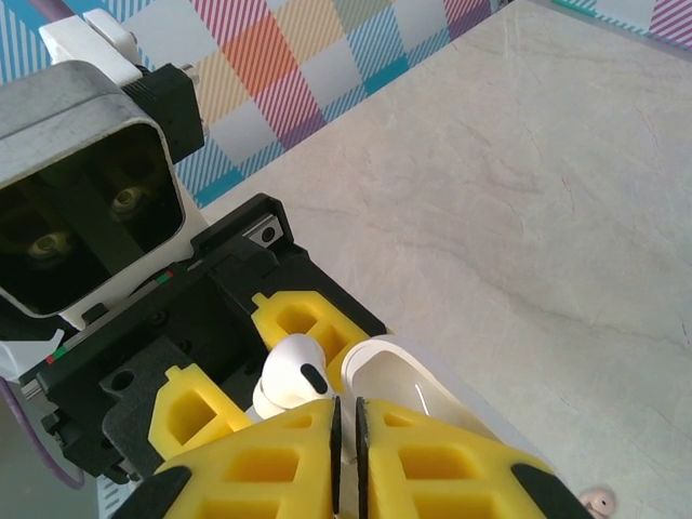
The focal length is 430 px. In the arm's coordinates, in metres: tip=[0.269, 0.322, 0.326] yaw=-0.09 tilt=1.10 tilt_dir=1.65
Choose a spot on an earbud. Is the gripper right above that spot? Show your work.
Earbud: pixel (294, 373)
Going straight down, the gripper lands at: (471, 518)
Offset right in the picture: about -0.011 m
Offset up in the picture: about 0.011 m
Picture right, in the arm's axes = (cos(yaw), sin(yaw)) = (cos(-0.09), sin(-0.09)) = (0.996, -0.090)
Picture up, in the arm's axes = (-sin(yaw), cos(yaw)) = (0.090, 0.996)
Move = offset right * picture right + offset up * picture up = -0.011 * (0.996, -0.090) + 0.011 * (0.090, 0.996) = (-0.010, 0.012) m
Goal = tip + move = (0.269, 0.322) + (-0.010, 0.012) = (0.259, 0.334) m
Distance to move = sqrt((-0.010)^2 + 0.012^2) = 0.016 m
Lined up (within 0.02 m)? 0.016 < 0.02, so yes
